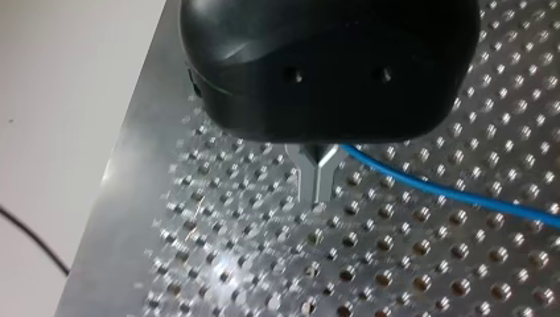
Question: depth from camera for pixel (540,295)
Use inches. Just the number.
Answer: 8.3

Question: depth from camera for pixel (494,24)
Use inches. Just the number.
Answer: 11.4

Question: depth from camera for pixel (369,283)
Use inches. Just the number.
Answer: 8.9

